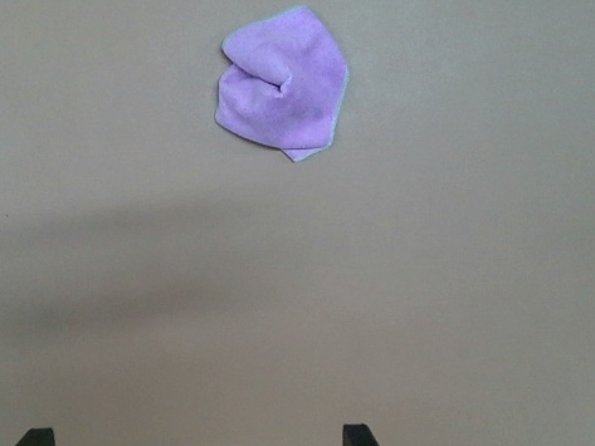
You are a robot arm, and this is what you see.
> How wide should I open the fingers to get around the purple towel near x=283, y=84? Round it. Tell me briefly.
Something like 13 cm.
> Quick one: depth of the purple towel near x=283, y=84? Round it. Tell me briefly.
51 cm, roughly.
